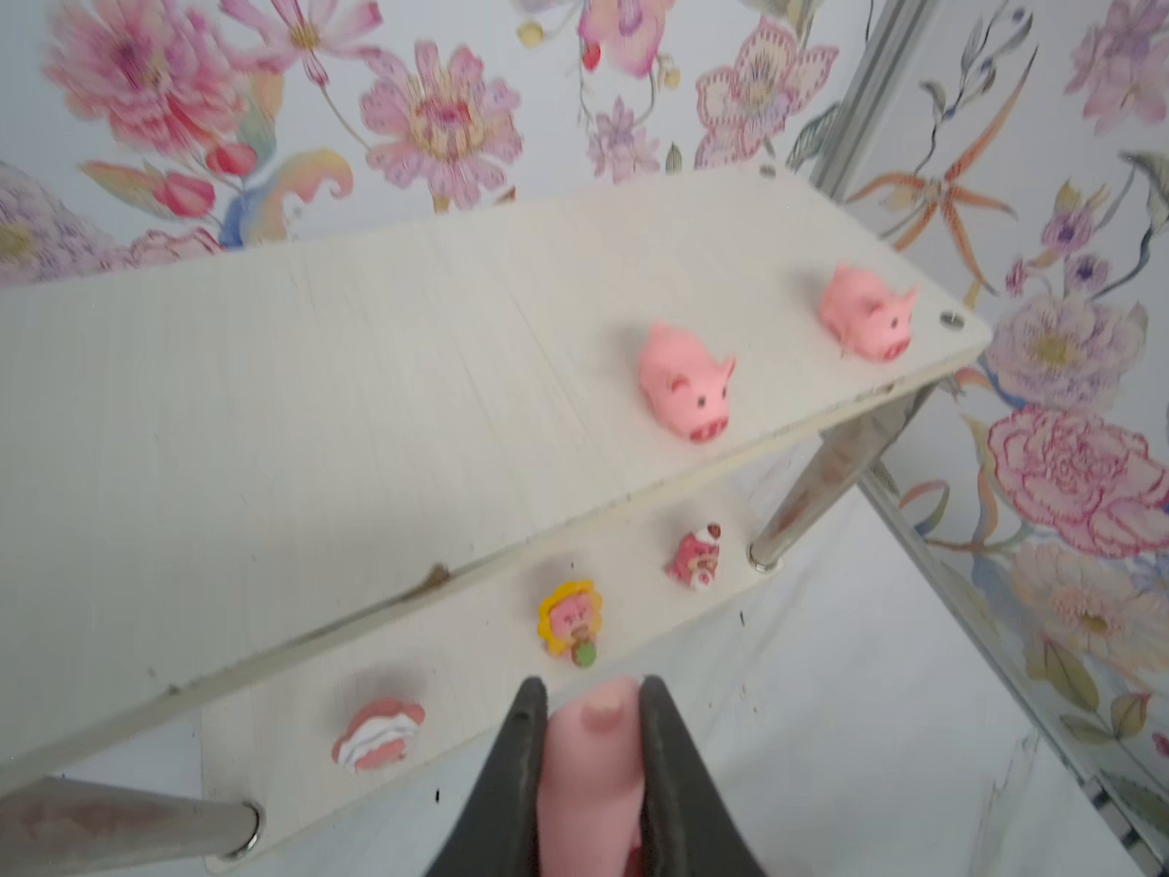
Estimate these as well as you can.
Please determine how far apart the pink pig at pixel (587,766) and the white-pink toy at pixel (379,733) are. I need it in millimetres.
approx 312 mm
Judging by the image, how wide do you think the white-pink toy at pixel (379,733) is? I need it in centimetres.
4.2 cm
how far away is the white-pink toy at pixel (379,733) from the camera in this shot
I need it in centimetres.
Its depth is about 32.5 cm.
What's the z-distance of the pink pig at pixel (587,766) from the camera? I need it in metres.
The pink pig at pixel (587,766) sits about 0.083 m away.
